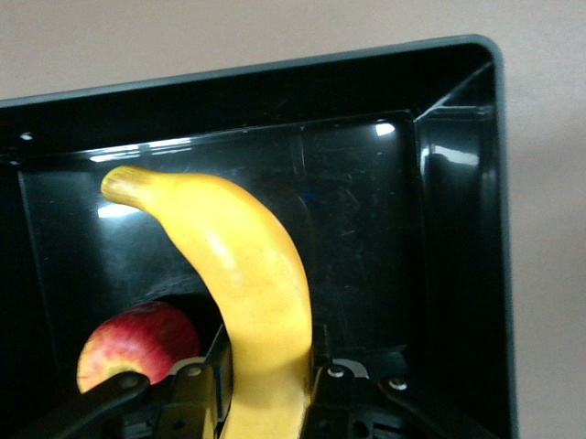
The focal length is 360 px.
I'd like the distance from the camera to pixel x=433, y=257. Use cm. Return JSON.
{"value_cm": 24.9}
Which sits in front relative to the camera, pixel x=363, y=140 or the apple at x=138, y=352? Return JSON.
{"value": "apple at x=138, y=352"}
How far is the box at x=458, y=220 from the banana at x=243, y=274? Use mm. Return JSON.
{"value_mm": 141}
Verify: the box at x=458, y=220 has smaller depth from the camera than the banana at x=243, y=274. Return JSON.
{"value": false}
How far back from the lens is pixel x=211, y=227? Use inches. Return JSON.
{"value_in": 5.3}
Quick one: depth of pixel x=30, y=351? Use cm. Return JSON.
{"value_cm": 26.4}
